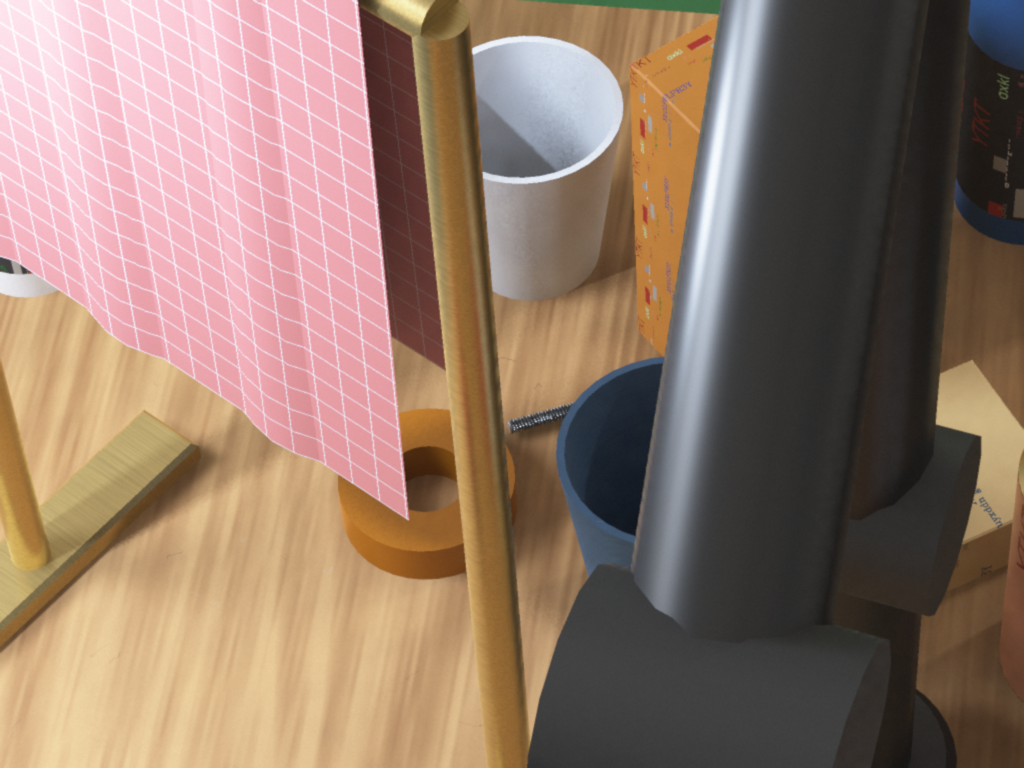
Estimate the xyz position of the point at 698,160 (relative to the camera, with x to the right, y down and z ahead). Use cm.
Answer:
(4.3, -5.1, 81.7)

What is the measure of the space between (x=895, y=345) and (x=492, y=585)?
0.490ft

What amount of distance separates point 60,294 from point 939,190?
1.820 ft

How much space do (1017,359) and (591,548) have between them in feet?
0.77

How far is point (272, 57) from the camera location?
97.3 centimetres

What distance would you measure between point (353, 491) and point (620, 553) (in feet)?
0.49

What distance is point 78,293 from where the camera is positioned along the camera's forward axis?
115.7 centimetres

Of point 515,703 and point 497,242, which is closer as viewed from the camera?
point 515,703

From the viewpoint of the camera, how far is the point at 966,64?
142.0cm

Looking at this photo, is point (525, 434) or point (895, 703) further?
point (525, 434)

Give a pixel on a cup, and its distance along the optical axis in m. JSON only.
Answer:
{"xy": [540, 134], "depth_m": 1.471}

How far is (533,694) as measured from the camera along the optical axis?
1.35 metres

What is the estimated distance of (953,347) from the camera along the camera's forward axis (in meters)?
1.44

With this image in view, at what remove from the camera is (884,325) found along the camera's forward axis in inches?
41.68

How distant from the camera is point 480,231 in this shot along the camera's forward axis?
983 millimetres

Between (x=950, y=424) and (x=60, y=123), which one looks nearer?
(x=60, y=123)

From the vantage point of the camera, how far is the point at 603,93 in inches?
56.34

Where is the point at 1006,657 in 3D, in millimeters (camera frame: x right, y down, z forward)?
(185, 102, 1328)
